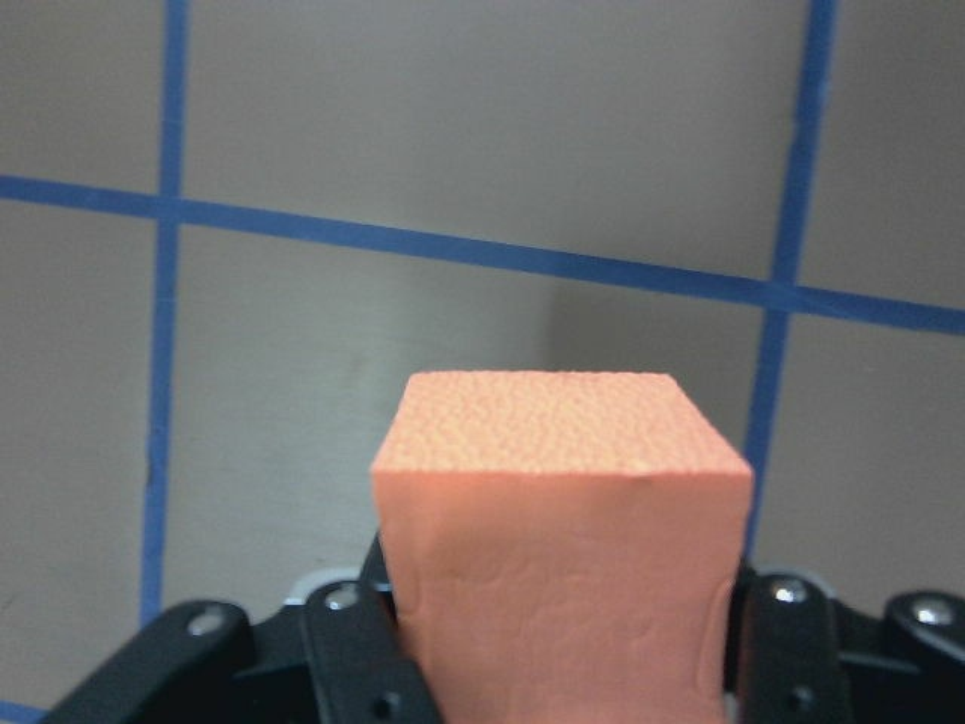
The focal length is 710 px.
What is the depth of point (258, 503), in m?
0.300
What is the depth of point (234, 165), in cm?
28.3
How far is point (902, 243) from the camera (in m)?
0.260
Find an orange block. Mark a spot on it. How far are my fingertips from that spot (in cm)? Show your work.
Where the fingertips would meet: at (545, 531), depth ≈ 15.9 cm
Orange block: at (564, 509), depth ≈ 10.7 cm
Ahead = object depth − fingertip depth = 10.7 − 15.9 = -5.2 cm
Right of the fingertips ≈ -0.1 cm
Down from the fingertips ≈ -1.6 cm
Straight-line distance = √(ahead² + right² + down²) = √((-5.2)² + (-0.1)² + (-1.6)²) = 5.4 cm
